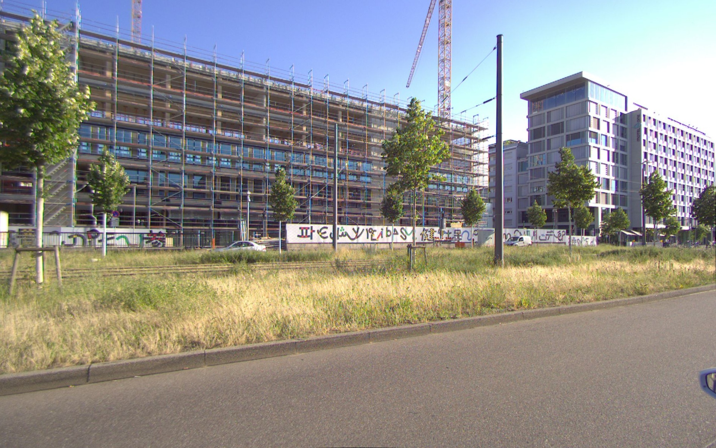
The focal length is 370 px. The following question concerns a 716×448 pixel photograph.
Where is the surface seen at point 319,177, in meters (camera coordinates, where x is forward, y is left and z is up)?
(48.26, 5.37, 6.25)

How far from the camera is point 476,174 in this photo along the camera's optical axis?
221ft

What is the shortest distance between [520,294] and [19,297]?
29.4 ft

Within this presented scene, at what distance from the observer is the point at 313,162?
4854 cm

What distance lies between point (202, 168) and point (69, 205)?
12.7m

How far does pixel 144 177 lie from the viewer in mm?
39175

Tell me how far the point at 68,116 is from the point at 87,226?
3191 cm

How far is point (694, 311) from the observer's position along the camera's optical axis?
6.94m

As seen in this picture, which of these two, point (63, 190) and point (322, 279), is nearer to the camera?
point (322, 279)

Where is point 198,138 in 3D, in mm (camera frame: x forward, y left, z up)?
(40354, 17881, 9293)

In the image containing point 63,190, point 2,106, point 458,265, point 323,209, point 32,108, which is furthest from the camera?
point 323,209

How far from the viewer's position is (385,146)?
1317cm

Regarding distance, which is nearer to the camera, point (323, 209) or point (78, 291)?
point (78, 291)

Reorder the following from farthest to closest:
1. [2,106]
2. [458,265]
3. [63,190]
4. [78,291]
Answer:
[63,190], [458,265], [2,106], [78,291]

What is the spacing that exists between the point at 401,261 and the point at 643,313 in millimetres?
7107

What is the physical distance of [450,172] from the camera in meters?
60.8

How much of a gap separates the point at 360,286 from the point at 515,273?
496 centimetres

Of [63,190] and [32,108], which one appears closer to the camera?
[32,108]

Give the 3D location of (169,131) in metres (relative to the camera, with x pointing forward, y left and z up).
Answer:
(40.48, 21.07, 10.12)

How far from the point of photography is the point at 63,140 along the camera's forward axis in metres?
7.74

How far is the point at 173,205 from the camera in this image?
40.6 meters

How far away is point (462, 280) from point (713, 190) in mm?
31605

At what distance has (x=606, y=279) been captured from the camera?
10127 millimetres
